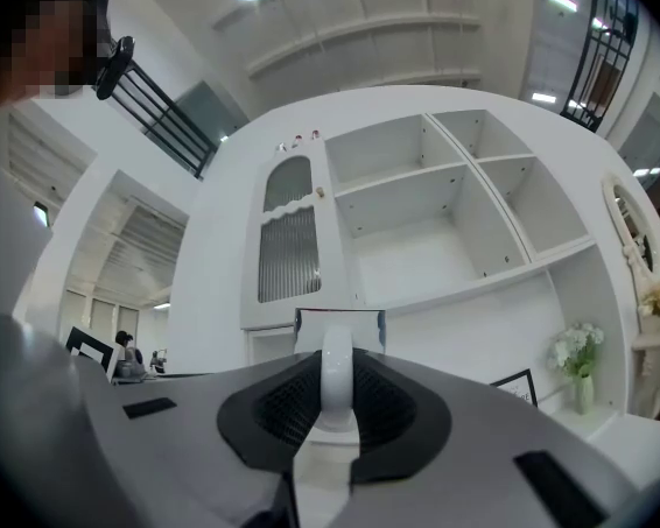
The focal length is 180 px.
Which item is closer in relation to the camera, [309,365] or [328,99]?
[309,365]

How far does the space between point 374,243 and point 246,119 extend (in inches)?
149.55

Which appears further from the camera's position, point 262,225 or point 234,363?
point 234,363

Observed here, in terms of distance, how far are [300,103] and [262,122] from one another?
0.488 m

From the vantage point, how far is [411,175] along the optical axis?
417 millimetres

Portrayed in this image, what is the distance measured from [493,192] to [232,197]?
143.6 centimetres

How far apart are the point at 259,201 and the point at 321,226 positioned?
29.1 cm

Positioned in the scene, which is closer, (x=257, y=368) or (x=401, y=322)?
(x=257, y=368)

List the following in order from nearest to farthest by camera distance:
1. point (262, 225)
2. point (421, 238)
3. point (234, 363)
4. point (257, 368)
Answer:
1. point (257, 368)
2. point (262, 225)
3. point (421, 238)
4. point (234, 363)

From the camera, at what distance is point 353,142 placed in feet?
2.015

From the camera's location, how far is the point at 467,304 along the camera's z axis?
1.545 ft

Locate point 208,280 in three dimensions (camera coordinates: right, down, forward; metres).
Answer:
(-0.724, 0.099, 0.938)

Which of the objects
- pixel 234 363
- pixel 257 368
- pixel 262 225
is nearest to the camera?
pixel 257 368

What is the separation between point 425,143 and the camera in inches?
22.72

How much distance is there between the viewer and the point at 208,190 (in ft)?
4.698

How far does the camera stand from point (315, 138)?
741mm

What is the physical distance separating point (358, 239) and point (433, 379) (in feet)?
2.086

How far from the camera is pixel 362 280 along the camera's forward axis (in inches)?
23.32

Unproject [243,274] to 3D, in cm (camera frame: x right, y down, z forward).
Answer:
(-24.9, 3.1, 48.0)

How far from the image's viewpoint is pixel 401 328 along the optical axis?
523mm

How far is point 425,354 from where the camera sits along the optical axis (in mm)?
469

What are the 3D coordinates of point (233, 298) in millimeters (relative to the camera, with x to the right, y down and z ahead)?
(-474, 173, 808)

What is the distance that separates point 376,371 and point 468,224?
599mm
